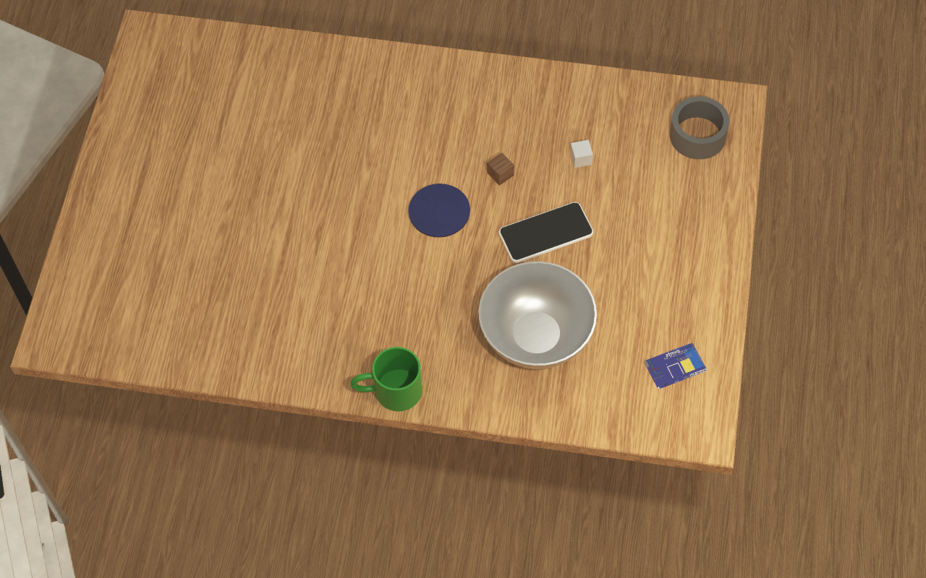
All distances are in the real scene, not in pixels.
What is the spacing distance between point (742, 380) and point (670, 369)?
91.0 centimetres

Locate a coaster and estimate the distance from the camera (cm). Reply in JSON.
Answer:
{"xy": [439, 210], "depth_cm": 280.5}

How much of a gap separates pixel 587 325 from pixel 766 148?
1307mm

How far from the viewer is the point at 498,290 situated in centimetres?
268.3

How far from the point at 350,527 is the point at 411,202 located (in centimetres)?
85.9

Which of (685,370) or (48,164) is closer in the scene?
(685,370)

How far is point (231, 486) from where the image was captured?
343.2 centimetres

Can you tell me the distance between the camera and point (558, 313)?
270.4 cm

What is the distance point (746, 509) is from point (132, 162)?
1413mm

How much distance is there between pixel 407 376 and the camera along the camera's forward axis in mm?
2657

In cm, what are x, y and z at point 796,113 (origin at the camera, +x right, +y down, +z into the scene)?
(76.5, -40.2, 385.3)

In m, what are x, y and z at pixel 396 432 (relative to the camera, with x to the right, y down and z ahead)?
(-0.139, 0.297, 3.484)

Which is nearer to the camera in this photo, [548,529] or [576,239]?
[576,239]

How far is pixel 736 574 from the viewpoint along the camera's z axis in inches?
130.86

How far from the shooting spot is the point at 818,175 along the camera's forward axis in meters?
3.771

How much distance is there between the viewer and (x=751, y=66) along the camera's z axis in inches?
154.27

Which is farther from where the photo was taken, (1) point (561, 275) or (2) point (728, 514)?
(2) point (728, 514)

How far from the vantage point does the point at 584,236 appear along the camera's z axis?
109.10 inches

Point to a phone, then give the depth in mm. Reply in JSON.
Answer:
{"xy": [545, 232], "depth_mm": 2776}
